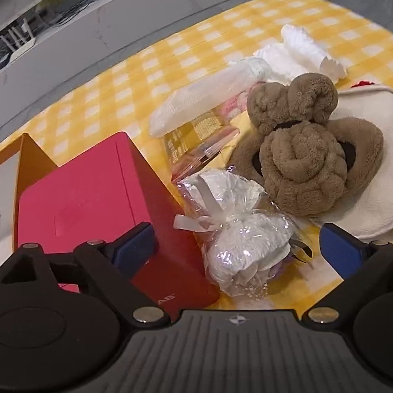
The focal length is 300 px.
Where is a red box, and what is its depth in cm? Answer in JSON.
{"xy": [96, 202], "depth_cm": 17.6}
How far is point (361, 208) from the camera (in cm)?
22.8
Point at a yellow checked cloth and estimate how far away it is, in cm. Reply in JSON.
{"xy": [375, 34], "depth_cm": 40.7}
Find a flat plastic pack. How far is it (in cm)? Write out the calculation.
Position in the image: (204, 98)
Endpoints: (149, 123), (267, 63)
Span in pixels = √((267 - 149)² + (123 - 63)²) = 132 px
True span ≈ 14.5 cm
Depth = focal length × true span / span in pixels = 300 × 14.5 / 132 = 33.0 cm
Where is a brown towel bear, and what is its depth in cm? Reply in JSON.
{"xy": [299, 145], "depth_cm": 22.6}
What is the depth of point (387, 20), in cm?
113.1
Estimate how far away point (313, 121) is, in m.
0.248
